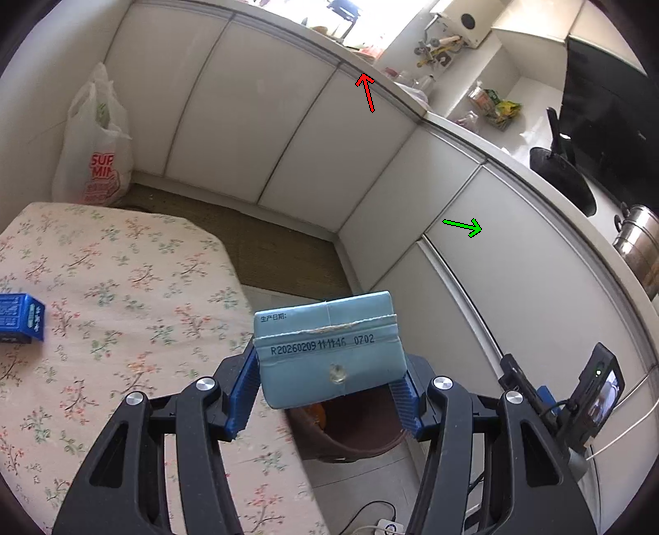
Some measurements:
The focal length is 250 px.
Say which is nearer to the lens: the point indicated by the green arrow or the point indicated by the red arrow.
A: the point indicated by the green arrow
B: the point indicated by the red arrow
A
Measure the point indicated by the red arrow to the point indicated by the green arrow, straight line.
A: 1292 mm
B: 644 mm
B
